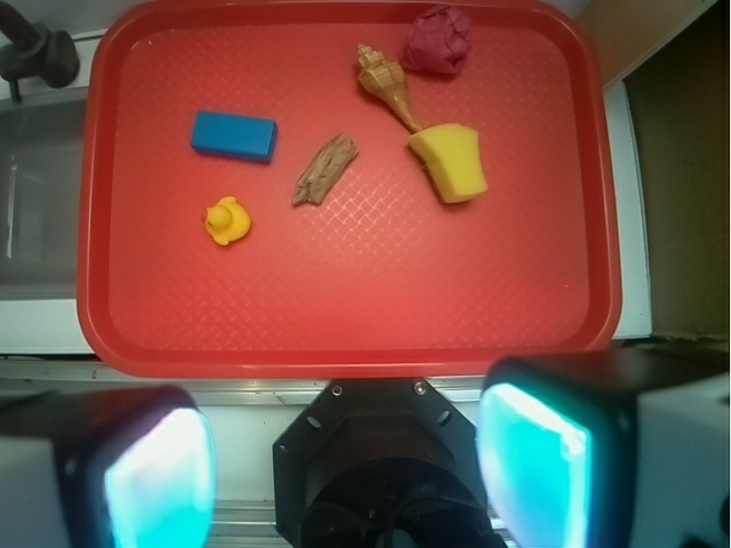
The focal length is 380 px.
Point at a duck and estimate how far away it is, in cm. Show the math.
Location: (226, 222)
Endpoints: (209, 232), (245, 209)
Span in the image = √((245 - 209)² + (232 - 209)²) = 43 px
Real span ≈ 3.0 cm
Distance from the camera = focal length × real span / span in the image = 380 × 3.0 / 43 = 26.5 cm
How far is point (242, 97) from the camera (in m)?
0.293
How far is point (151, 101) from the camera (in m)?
0.292
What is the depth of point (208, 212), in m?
0.261
